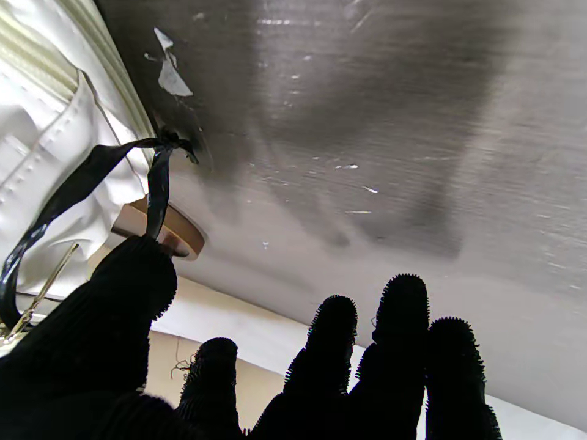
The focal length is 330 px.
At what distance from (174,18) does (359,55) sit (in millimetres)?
49

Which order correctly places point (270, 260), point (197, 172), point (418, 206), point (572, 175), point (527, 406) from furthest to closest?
point (527, 406) → point (270, 260) → point (197, 172) → point (418, 206) → point (572, 175)

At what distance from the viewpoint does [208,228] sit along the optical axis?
245 millimetres

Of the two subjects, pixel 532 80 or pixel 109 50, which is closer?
pixel 532 80

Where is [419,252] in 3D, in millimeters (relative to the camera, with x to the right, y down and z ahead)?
(55, 14, 150)

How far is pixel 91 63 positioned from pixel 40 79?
13 millimetres

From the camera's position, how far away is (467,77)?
0.072 m

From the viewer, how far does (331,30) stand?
7.4 centimetres

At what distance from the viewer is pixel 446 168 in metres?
0.097

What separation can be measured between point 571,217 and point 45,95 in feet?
0.476

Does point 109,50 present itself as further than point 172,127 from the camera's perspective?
No

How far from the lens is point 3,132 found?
82mm

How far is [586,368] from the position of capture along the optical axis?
19.7 centimetres

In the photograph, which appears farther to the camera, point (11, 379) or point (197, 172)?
point (197, 172)

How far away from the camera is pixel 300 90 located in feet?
0.303

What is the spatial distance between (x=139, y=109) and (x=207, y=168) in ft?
0.152

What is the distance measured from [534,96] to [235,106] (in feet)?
0.258

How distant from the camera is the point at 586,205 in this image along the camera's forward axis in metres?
0.089

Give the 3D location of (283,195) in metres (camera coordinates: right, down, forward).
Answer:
(-0.005, -0.011, 0.151)

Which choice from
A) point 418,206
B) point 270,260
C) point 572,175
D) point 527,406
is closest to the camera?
point 572,175

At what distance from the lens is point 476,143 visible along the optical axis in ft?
0.281

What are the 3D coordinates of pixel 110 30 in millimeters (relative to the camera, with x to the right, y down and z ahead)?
(-54, -56, 98)

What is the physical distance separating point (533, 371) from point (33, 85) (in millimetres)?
327
